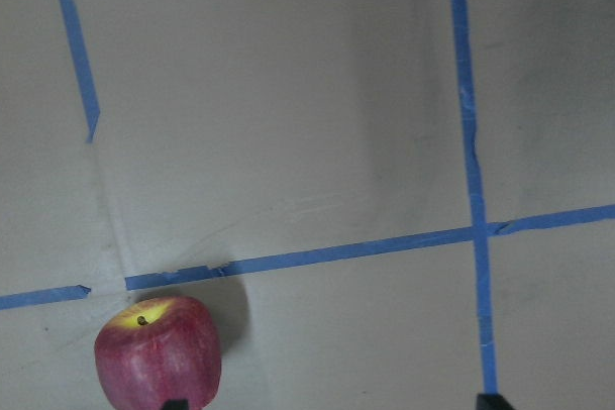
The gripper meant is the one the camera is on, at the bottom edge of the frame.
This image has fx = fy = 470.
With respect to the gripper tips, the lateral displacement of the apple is 92 mm to the left.
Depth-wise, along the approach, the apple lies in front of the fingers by 107 mm.
